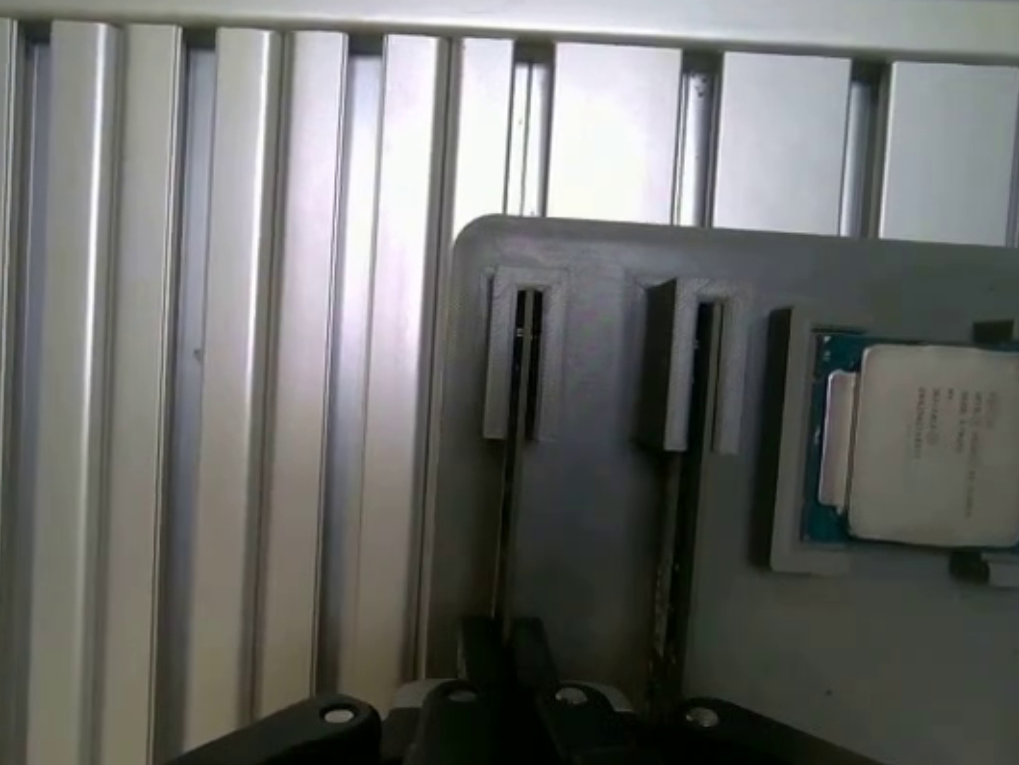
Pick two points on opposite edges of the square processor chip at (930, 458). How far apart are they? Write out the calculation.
Actual size ≈ 4.2 cm
Opposite edges: (924, 546), (939, 344)
Apparent size = √((939 - 924)² + (546 - 344)²) = 203 px
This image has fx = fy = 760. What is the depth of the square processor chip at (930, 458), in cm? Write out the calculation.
Depth = focal length × actual size / apparent size = 760 × 4.2 / 203 = 15.7 cm
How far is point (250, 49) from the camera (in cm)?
18.1
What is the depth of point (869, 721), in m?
0.172
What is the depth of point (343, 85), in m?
0.181
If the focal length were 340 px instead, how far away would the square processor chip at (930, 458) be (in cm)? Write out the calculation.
Depth = focal length × actual size / apparent size = 340 × 4.2 / 203 = 7.0 cm
